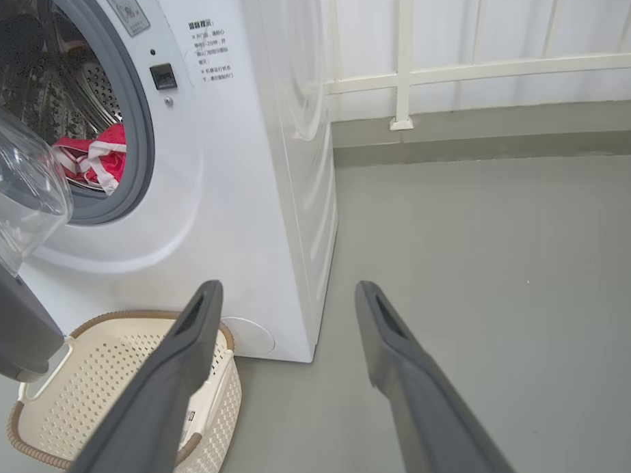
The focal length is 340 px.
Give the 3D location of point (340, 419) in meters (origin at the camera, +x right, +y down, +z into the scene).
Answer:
(0.036, 0.271, 0.497)

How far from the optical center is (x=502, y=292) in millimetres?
662

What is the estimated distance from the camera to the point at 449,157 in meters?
1.067

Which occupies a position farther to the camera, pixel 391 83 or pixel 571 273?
pixel 391 83

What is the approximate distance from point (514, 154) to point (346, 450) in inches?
37.70

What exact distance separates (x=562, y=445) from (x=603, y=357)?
172 millimetres

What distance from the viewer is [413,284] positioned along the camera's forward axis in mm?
702

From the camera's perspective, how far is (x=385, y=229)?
853mm

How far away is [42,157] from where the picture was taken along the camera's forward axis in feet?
0.875

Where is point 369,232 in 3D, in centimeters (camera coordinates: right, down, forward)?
(13.3, -0.9, 85.2)

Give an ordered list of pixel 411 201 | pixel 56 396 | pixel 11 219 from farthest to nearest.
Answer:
1. pixel 411 201
2. pixel 56 396
3. pixel 11 219

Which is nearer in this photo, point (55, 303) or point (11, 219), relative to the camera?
point (11, 219)

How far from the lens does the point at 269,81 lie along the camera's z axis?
0.319 meters

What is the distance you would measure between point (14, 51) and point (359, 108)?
96.5 centimetres

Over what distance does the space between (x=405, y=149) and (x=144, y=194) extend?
85.5 cm

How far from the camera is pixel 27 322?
0.651 feet

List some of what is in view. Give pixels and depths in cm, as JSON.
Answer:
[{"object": "white railing", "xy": [401, 59], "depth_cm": 101.9}]

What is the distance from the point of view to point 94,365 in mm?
526
